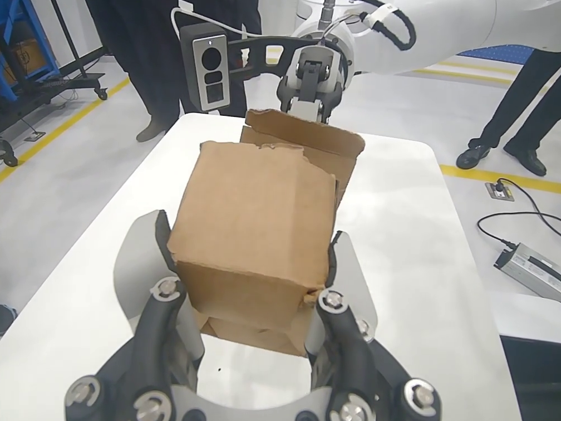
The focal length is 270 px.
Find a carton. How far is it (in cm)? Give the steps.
Location: (252, 234)
Edges: (180, 205), (328, 247)
Span in pixels = √((328 − 180)² + (247 − 205)²) = 154 px
True span ≈ 6.3 cm
Distance = focal length × true span / span in pixels = 270 × 6.3 / 154 = 11.0 cm
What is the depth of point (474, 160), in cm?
142.9
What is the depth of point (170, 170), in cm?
51.8
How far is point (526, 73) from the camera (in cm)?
113.0
